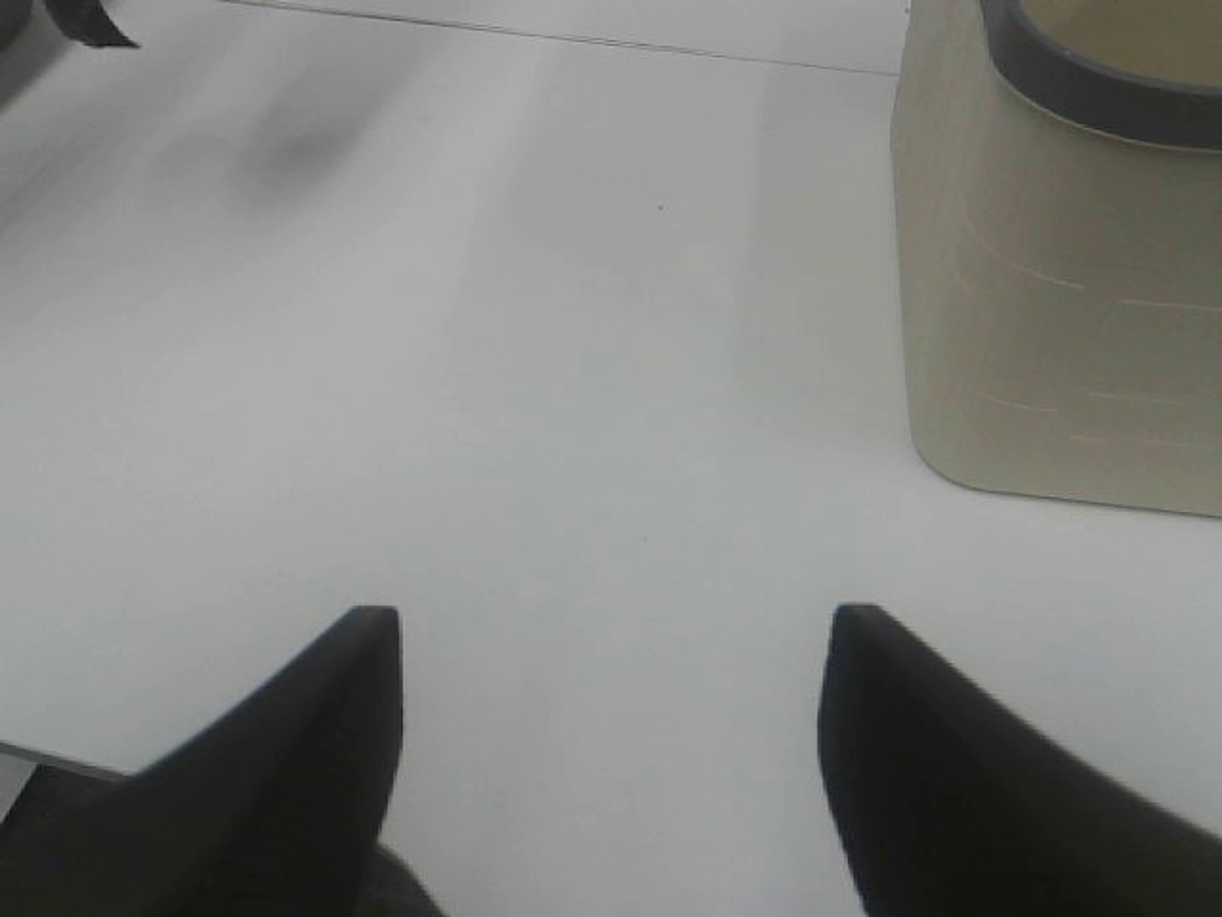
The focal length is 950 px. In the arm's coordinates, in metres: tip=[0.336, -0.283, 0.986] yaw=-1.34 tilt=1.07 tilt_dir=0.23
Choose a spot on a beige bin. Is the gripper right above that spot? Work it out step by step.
Beige bin: pixel (1072, 327)
Going straight down, the gripper lands: below the picture
Offset right in the picture ≈ 0.174 m
Offset up in the picture ≈ 0.199 m
Picture right, in the arm's axes = (cos(yaw), sin(yaw)) = (cos(-1.34), sin(-1.34)) = (0.229, -0.973)
Picture up, in the arm's axes = (-sin(yaw), cos(yaw)) = (0.973, 0.229)
Move = offset right × picture right + offset up × picture up = 0.174 × (0.229, -0.973) + 0.199 × (0.973, 0.229) = (0.233, -0.124) m
New position = tip + move = (0.336, -0.283) + (0.233, -0.124) = (0.569, -0.407) m
Length of the move = √(0.233² + (-0.124)²) = 0.264 m
Lined up (within 0.02 m)? 0.264 ≥ 0.02, so no
